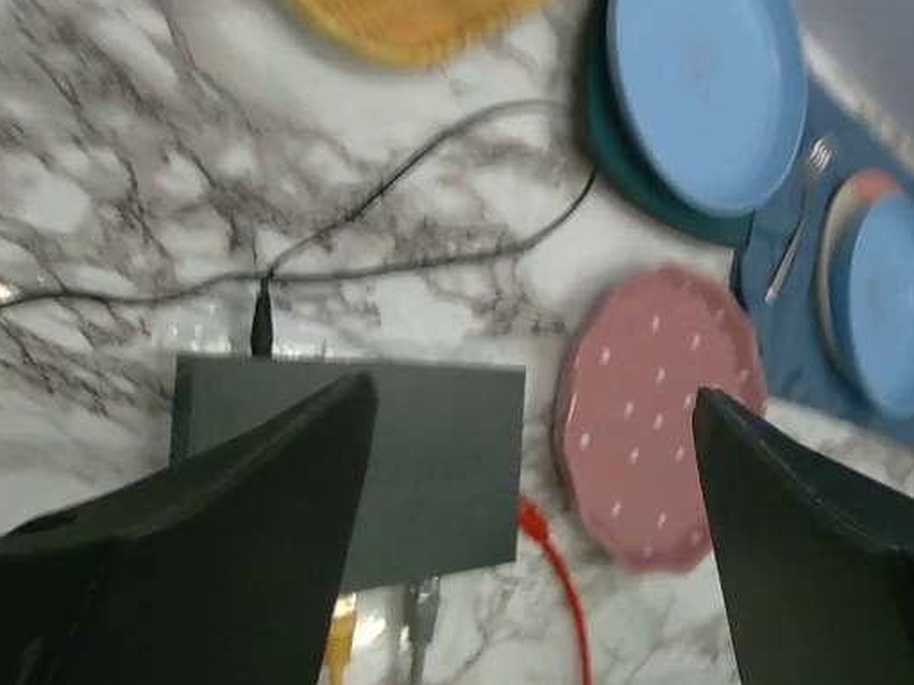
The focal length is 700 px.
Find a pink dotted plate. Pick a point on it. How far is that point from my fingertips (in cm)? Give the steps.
Where the fingertips would meet: pixel (527, 404), depth ≈ 14.9 cm
Pink dotted plate: pixel (653, 347), depth ≈ 44.9 cm
Forward = object depth - fingertip depth = 44.9 - 14.9 = 30.0 cm
Right of the fingertips ≈ 6.8 cm
Down from the fingertips ≈ 0.1 cm
Straight-line distance = √(forward² + right² + down²) = √(30.0² + 6.8² + 0.1²) = 30.8 cm
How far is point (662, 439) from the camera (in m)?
0.45
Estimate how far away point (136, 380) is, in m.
0.27
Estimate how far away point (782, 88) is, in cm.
51.6
